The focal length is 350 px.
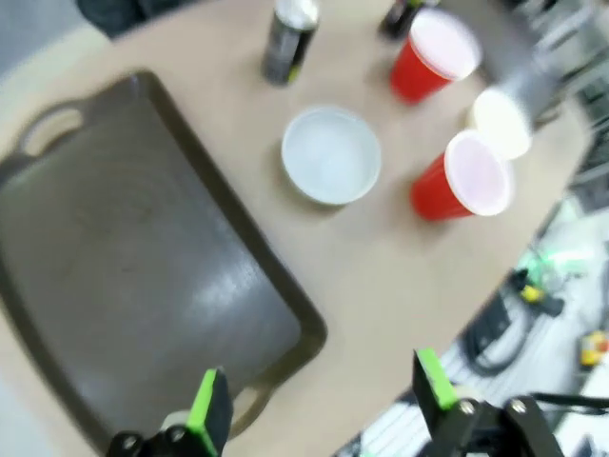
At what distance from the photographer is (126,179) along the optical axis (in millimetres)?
340

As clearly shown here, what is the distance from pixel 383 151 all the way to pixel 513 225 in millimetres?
262

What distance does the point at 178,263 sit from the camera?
345 millimetres

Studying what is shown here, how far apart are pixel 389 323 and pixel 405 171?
0.197 m

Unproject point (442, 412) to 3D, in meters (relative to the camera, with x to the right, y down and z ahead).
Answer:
(0.043, 0.052, 0.087)

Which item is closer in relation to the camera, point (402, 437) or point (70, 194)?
point (70, 194)

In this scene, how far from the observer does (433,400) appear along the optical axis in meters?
0.095

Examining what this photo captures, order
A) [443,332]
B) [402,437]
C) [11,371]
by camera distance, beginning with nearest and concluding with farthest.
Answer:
[11,371] → [443,332] → [402,437]

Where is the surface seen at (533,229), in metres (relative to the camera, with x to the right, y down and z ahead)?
(0.407, -0.010, 0.499)

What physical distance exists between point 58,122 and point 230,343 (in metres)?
0.324

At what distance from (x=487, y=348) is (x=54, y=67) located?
890mm

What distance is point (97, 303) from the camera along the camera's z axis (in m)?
0.312

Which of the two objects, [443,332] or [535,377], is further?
[535,377]

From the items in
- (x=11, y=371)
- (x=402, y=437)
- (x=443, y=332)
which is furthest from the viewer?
(x=402, y=437)

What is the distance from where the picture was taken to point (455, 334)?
423mm

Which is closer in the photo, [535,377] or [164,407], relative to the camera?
[164,407]

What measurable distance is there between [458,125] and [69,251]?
55.3 cm

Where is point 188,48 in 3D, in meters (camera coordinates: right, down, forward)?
(-0.140, -0.243, 0.387)

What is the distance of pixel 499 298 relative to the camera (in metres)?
0.641

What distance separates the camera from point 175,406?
1.052 ft

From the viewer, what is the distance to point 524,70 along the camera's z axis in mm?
546

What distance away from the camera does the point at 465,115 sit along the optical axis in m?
0.488

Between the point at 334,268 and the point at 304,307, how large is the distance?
6.1 cm
